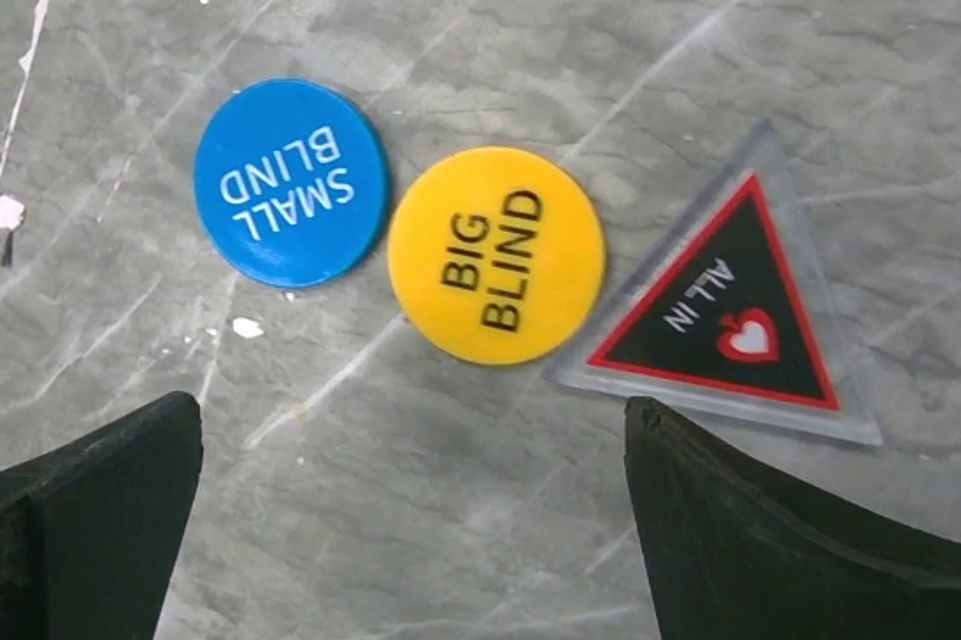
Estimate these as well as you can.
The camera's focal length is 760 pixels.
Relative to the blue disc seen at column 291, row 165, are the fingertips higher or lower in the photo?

In the photo, the fingertips appear lower than the blue disc seen at column 291, row 165.

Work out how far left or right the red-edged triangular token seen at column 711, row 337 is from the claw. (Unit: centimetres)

About 6.4cm right.

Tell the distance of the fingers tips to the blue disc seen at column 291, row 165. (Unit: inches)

The blue disc seen at column 291, row 165 is 2.7in away.

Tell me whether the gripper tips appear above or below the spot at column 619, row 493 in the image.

The gripper tips appear above the spot at column 619, row 493 in the image.

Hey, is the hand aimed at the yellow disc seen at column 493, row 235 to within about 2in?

yes

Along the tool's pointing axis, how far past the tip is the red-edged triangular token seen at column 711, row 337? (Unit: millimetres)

It's 19mm.

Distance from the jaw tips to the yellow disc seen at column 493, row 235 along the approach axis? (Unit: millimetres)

Roughly 44mm ahead of the tips.

